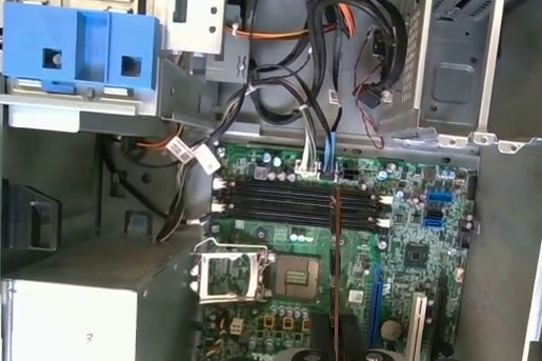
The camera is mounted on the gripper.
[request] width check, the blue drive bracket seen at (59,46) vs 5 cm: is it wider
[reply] nope
